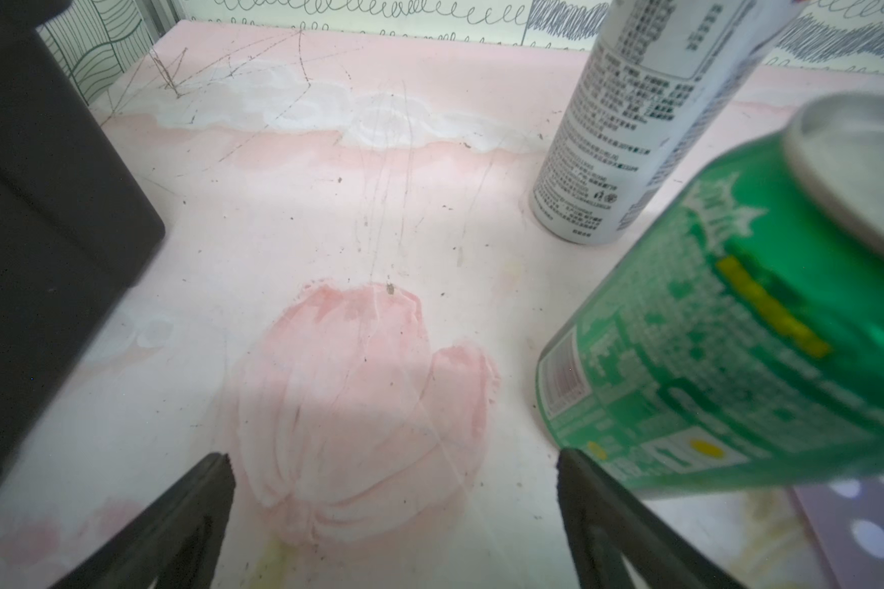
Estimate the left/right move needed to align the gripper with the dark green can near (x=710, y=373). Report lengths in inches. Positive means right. +2.6
